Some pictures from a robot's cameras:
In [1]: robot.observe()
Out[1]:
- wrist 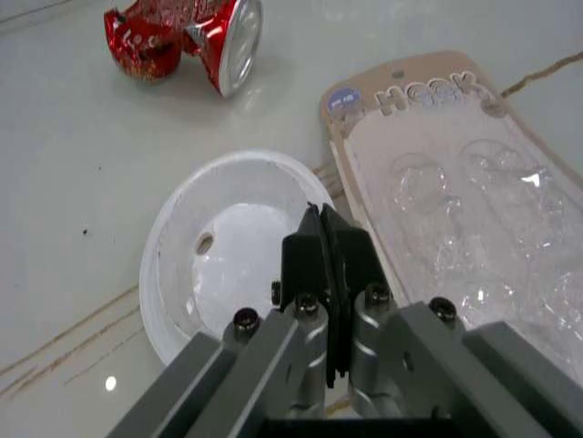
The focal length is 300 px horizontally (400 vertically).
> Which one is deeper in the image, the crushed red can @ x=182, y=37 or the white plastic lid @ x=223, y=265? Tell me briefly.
Farther: the crushed red can
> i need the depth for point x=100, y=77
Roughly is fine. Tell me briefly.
Around 25 centimeters.
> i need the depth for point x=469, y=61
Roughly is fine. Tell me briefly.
Close to 20 centimeters.
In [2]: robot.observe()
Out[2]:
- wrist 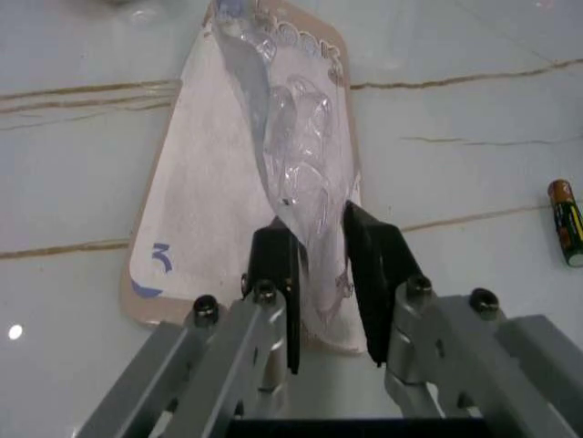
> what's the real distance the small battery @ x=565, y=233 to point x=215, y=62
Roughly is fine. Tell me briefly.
About 21 centimeters, straight-line.
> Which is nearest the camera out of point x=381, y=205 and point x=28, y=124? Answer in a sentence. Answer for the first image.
Point x=381, y=205 is closer to the camera.
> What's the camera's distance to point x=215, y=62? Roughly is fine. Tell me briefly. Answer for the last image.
19 centimeters, roughly.
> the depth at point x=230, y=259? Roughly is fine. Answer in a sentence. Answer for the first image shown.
That's 15 centimeters.
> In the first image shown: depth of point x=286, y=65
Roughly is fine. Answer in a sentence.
That's 22 centimeters.
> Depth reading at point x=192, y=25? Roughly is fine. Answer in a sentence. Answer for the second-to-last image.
I'd estimate 18 centimeters.
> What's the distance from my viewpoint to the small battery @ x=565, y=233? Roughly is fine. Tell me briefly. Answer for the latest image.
About 15 centimeters from the camera.
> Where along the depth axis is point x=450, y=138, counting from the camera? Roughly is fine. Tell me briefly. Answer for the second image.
Approximately 19 centimeters.
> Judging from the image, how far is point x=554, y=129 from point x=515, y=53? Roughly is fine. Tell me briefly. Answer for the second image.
~8 centimeters
